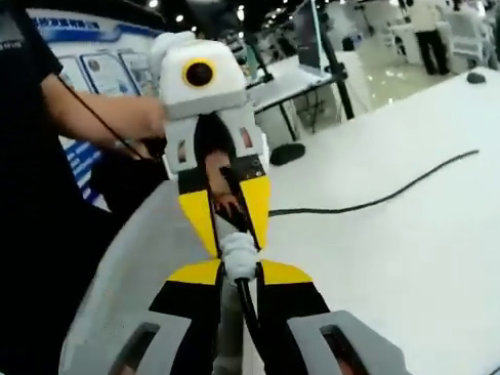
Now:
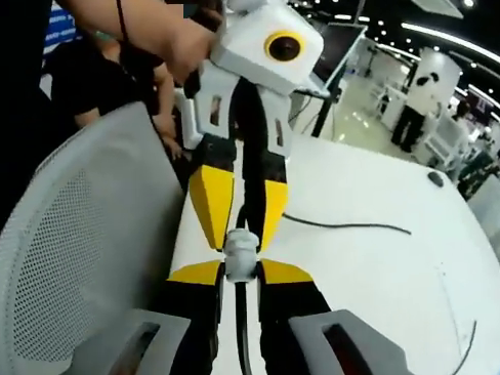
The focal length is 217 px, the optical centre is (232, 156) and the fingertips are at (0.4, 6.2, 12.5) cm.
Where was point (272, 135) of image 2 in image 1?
[239, 143]
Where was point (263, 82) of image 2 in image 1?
[214, 107]
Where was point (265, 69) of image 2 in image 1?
[203, 97]
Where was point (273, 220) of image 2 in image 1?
[261, 215]
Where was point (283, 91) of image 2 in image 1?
[234, 103]
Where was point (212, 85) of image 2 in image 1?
[175, 135]
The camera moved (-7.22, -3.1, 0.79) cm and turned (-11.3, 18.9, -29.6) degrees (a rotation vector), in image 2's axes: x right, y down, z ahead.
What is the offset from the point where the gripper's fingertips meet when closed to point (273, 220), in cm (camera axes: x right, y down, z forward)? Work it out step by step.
Same point in image 1: (261, 215)
Lens distortion: small
Without the rotation = (261, 215) rotated by (11.3, -18.9, 29.6) degrees = (170, 162)
Disparity in x = 170 - 273 = -103 px
Pixels from centre = 170 - 232 = -62 px
Depth = (focal length * move right - pixels from centre * move ahead) / disparity = (217 * (-7.22) - (-62) * 0.79) / (-103) = (-1566.74 - (-48.98)) / (-103) = -1517.76 / (-103) = 14.7 cm
Right of the camera ~ 2.9 cm
Down from the camera ~ 4.6 cm
From the fingertips = (right, down, depth) - fingertips = (2.9, 4.6, 14.7) - (0.4, 6.2, 12.5) = (2.5, -1.6, 2.2) cm
If I closed now, would that point be between the fingertips? no
